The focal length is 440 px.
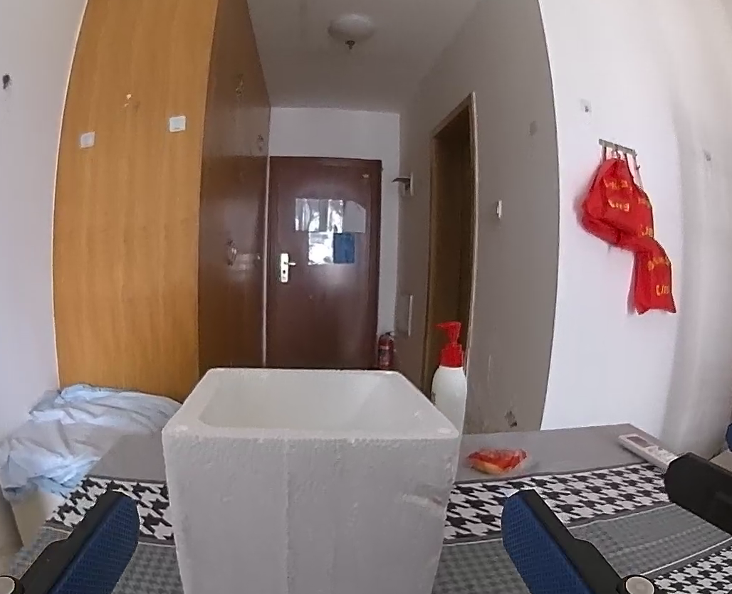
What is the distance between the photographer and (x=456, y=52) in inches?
96.49

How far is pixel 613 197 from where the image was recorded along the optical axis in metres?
1.394

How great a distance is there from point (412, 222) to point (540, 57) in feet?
7.010

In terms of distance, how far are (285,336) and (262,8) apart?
9.150 ft

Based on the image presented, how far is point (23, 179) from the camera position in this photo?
3.590ft

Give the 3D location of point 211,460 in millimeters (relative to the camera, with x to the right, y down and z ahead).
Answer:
(-86, 90, 222)

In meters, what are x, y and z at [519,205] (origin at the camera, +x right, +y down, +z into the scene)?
(0.662, -0.409, 1.793)

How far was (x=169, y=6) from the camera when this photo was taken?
132.9 centimetres

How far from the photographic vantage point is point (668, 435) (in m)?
1.634

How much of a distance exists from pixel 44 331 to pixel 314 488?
4.984 ft

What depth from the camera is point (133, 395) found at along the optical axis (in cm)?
133.7

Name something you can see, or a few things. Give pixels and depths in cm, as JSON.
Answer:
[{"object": "white foam box", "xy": [309, 497], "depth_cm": 23.2}]

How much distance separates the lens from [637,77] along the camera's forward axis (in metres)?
1.506

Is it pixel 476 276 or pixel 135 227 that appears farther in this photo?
pixel 476 276

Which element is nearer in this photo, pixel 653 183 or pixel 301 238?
pixel 653 183

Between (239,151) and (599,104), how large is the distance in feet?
5.859

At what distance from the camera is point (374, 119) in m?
4.000
